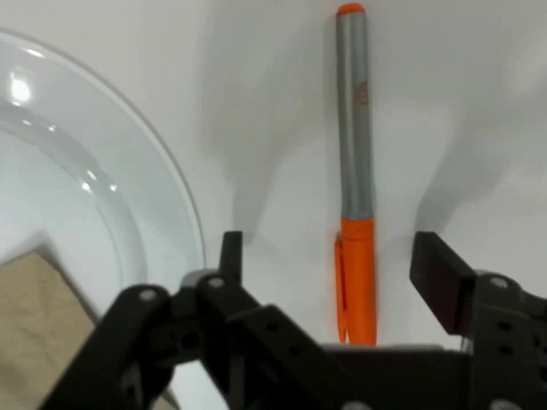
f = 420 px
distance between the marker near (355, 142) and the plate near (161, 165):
6.9 cm
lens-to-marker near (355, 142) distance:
14.5 cm
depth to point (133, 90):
14.2 cm
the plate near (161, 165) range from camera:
14.9 cm
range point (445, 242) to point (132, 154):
11.7 cm
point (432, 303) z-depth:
15.1 cm
